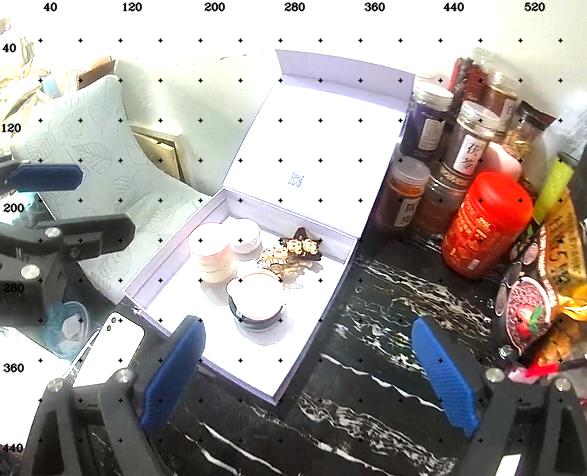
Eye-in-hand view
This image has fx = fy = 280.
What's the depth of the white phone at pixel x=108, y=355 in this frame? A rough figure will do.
28cm
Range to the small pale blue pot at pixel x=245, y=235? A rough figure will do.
38cm
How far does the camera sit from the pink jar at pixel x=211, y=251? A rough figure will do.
30cm
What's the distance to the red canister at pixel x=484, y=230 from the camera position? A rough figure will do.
30cm
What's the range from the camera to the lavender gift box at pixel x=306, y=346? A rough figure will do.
27cm
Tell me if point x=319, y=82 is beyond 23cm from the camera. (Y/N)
Y
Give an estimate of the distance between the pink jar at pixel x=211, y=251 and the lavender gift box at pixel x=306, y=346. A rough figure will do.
15cm
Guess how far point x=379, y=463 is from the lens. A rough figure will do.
22cm
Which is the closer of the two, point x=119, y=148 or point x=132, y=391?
point x=132, y=391
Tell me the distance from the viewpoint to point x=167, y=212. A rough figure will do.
85cm
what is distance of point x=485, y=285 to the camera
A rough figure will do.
37cm
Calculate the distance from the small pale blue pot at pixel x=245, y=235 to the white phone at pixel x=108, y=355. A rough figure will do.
26cm
